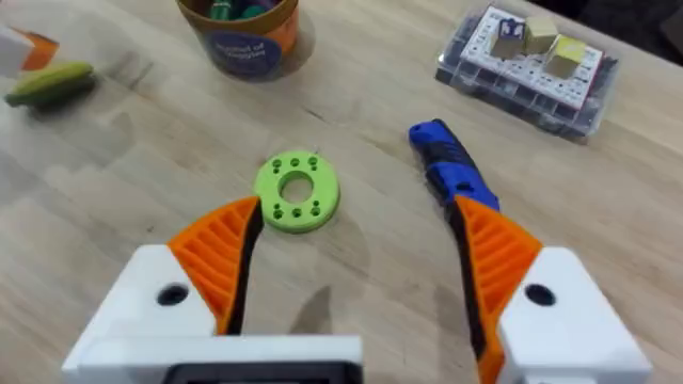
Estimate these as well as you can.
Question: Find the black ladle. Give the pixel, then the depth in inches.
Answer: Not in this picture.

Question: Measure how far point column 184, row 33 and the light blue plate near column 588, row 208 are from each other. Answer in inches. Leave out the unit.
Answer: No light blue plate visible.

